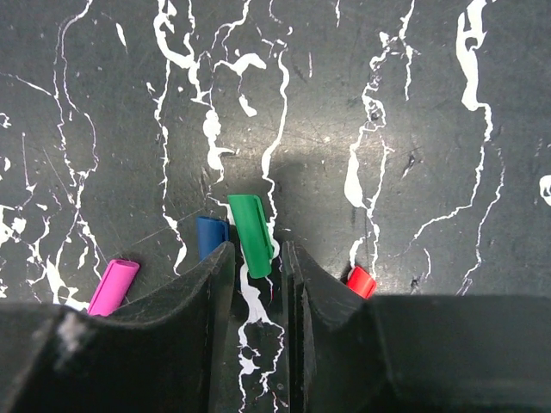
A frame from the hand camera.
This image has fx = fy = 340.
Looking through the camera, the point at 372,47 is about 16.1 centimeters away.
The point at 172,214 is at a depth of 16.9 centimeters.
The point at 61,67 appears at a camera distance of 16.1 centimeters.
